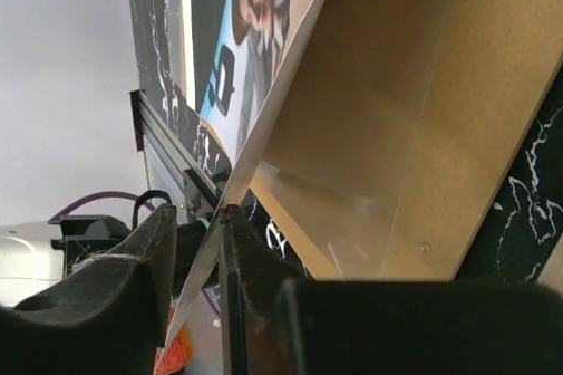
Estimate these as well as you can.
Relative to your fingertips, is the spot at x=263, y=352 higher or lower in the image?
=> lower
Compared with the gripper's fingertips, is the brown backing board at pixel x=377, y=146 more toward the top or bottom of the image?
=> top
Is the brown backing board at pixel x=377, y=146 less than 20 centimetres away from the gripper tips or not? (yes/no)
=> yes
